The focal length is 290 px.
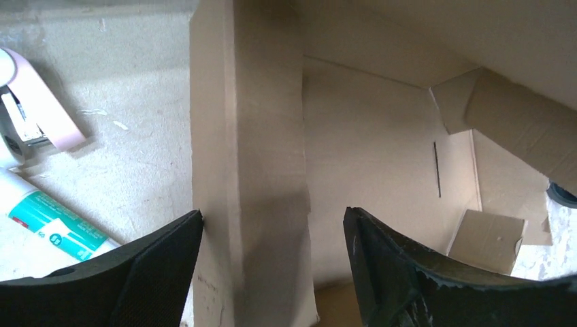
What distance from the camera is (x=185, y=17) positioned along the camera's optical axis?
0.231 metres

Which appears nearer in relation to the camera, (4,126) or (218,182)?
(218,182)

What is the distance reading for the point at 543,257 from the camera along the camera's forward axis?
1.229ft

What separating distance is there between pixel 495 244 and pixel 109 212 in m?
0.344

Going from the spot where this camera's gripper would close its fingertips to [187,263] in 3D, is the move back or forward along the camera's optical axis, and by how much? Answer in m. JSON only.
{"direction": "back", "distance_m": 0.019}

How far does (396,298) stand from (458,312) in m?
0.038

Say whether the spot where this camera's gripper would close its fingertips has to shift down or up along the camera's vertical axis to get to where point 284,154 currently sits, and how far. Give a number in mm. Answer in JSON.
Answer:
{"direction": "up", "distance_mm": 29}

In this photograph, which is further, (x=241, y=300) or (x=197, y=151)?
(x=197, y=151)

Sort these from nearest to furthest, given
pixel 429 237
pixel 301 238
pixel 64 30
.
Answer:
pixel 301 238, pixel 64 30, pixel 429 237

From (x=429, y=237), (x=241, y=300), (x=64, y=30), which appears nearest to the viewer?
(x=241, y=300)

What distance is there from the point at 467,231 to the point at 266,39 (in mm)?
297

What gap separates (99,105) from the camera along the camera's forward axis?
19.9cm

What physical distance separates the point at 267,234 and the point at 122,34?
0.186 m

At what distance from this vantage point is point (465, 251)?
302 mm

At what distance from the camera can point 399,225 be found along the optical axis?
270 millimetres

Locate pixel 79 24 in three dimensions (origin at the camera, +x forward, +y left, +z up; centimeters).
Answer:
(20.0, 14.7, 9.6)

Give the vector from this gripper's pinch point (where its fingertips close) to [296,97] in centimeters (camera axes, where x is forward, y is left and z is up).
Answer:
(0.2, -0.9, 5.9)

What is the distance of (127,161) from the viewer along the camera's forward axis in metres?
0.201

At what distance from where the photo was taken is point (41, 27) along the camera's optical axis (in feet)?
0.629

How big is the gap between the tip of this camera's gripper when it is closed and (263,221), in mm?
19

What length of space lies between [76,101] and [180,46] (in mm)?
82

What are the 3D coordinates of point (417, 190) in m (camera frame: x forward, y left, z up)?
(0.286, -0.122, -0.025)

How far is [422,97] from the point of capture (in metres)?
0.292

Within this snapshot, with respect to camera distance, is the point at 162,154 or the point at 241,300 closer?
the point at 241,300

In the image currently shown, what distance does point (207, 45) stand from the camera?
5.60 inches

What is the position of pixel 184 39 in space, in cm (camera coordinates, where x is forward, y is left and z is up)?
(22.8, 8.4, 9.8)

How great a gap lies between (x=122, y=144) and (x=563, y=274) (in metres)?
0.535
